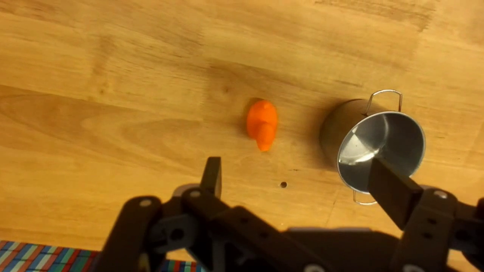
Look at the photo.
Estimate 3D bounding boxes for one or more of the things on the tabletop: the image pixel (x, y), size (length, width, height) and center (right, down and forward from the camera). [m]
orange rubber duck: [262, 121]; [0.053, 0.034, 0.027]; [0.023, -0.015, 0.327] m

